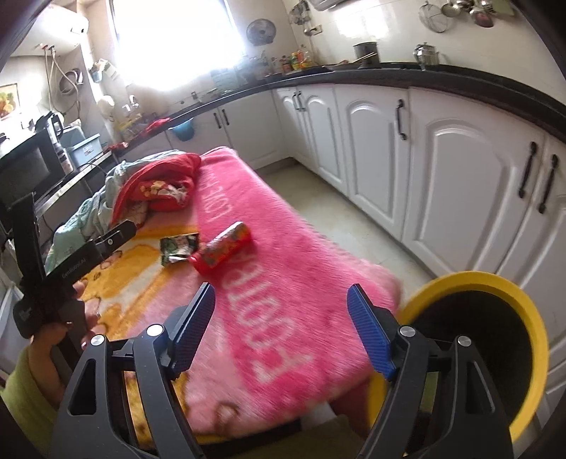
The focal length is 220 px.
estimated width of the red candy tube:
3.1 centimeters
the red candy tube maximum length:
9.0 centimeters
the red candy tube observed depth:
28.6 centimeters
